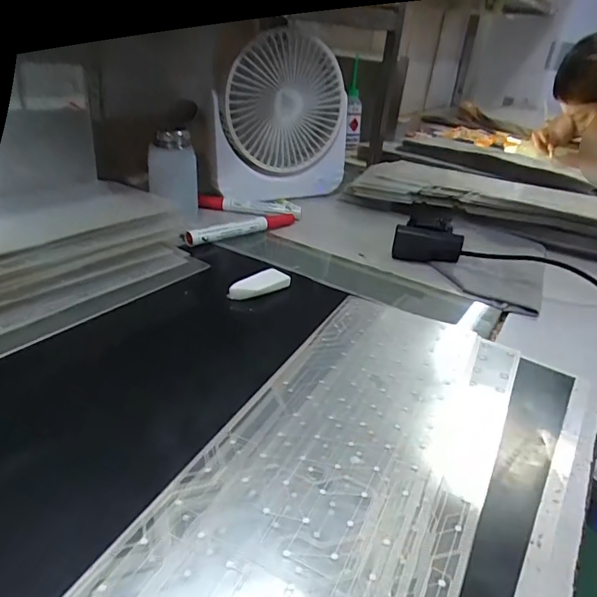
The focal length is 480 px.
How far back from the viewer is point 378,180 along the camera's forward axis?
64.5 cm

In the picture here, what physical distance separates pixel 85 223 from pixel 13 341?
7.51 inches

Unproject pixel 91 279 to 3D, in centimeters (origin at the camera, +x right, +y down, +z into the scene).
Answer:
(-16.5, -1.5, 38.2)

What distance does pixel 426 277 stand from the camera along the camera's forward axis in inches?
19.14

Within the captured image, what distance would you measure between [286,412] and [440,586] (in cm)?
12.2

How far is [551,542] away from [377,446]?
0.092m

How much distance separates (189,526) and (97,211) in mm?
368

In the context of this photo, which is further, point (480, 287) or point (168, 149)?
point (168, 149)

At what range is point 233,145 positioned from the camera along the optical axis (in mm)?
599

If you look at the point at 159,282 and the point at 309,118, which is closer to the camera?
the point at 159,282

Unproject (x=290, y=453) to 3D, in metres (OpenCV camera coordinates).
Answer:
(-0.004, 0.084, 0.260)

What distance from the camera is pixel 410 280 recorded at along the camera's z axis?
473 millimetres

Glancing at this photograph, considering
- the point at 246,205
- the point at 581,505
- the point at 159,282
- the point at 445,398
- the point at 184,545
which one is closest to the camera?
the point at 184,545

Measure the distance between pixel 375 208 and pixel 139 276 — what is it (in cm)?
35.3

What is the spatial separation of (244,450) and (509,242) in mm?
445

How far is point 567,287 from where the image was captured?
1.546 ft

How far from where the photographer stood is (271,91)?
23.22 inches

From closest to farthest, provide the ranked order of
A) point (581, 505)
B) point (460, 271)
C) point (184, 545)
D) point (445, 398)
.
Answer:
point (184, 545), point (581, 505), point (445, 398), point (460, 271)

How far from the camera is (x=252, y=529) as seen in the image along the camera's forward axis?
218 mm

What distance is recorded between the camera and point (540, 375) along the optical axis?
1.175 feet

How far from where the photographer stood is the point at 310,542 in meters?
0.214

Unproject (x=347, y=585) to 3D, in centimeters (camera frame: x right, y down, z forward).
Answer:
(2.0, 11.9, 19.9)

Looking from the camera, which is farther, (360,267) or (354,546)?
(360,267)
